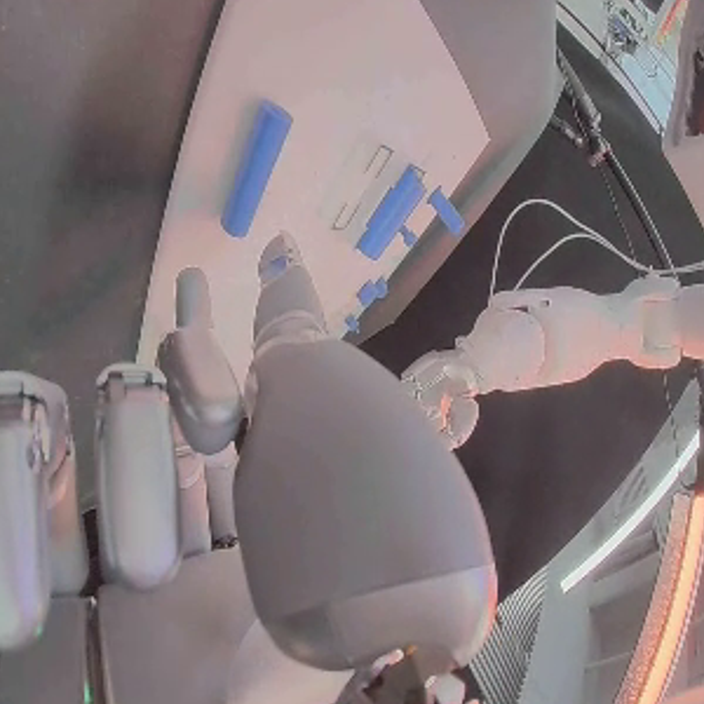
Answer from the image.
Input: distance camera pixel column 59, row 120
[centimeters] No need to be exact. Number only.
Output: 5
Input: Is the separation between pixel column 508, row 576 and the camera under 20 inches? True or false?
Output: false
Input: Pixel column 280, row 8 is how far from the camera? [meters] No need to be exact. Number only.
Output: 0.08
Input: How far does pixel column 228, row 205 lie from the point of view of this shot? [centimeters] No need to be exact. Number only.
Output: 12
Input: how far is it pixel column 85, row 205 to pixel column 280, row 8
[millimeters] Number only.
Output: 91
